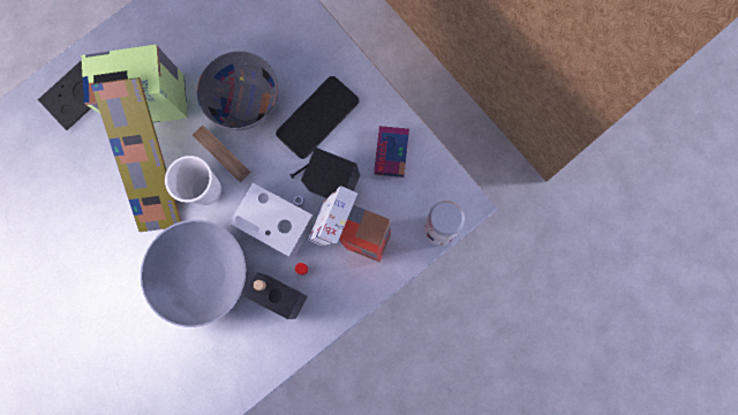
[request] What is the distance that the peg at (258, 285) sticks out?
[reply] 17 millimetres
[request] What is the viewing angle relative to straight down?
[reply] 10°
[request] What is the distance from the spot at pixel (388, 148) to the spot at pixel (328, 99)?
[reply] 138 millimetres
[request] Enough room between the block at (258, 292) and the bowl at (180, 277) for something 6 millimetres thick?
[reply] yes
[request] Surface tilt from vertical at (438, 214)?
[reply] 89°
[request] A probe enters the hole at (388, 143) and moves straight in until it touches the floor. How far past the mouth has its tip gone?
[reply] 4 millimetres
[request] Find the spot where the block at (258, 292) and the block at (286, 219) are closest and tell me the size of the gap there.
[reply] 44 millimetres
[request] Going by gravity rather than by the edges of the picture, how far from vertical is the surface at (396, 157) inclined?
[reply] 90°
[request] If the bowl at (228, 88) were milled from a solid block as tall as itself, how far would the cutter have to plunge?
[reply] 61 millimetres
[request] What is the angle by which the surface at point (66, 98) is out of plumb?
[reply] 89°
